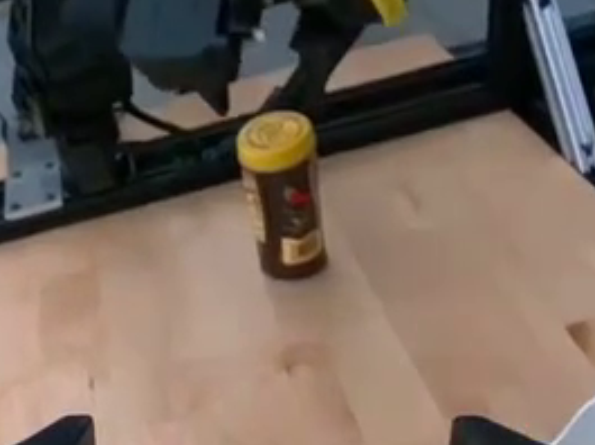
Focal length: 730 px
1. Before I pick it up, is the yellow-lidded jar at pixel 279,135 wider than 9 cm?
no
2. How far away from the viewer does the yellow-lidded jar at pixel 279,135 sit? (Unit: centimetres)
around 45.3 cm
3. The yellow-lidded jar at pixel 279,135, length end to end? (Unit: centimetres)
around 11.1 cm
